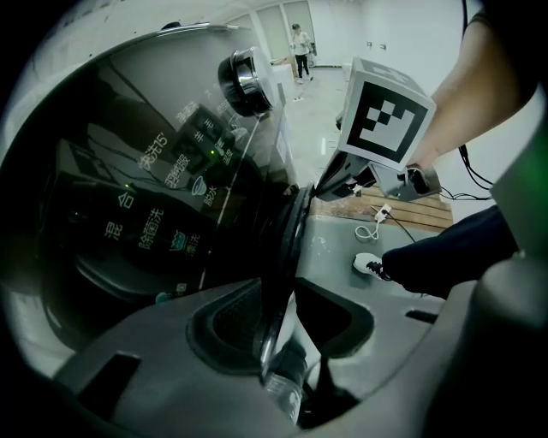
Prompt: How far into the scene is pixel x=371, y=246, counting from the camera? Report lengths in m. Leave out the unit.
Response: 0.68

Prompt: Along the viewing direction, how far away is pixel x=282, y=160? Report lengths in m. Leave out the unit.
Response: 0.17

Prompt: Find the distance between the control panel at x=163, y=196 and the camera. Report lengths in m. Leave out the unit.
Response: 0.04

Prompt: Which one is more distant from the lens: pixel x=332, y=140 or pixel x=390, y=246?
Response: pixel x=332, y=140

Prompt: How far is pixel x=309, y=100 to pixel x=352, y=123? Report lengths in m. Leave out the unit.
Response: 2.85

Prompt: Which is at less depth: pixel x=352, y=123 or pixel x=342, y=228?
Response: pixel x=352, y=123

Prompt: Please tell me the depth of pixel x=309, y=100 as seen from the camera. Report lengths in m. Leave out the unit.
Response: 1.90

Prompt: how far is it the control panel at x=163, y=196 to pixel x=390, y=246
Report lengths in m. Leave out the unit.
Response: 0.99

